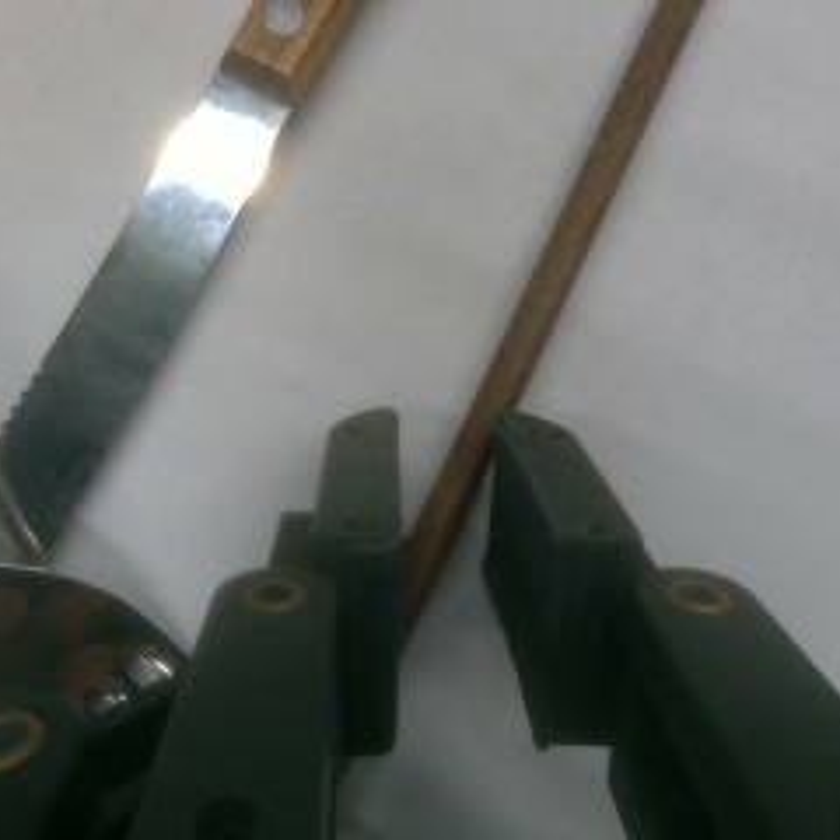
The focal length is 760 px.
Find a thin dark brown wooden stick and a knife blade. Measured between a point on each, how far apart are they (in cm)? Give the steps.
Thin dark brown wooden stick: pixel (638, 96), depth ≈ 12.4 cm
Knife blade: pixel (134, 309), depth ≈ 11.2 cm
Offset in the image plane ≈ 8.7 cm
Depth offset = 12.4 − 11.2 = 1.2 cm
Straight-line distance = √(offset in the image plane² + depth offset²) = √(8.7² + 1.2²) = 8.8 cm
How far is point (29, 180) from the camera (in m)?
0.116
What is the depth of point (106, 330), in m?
0.111
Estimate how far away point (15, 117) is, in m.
0.118
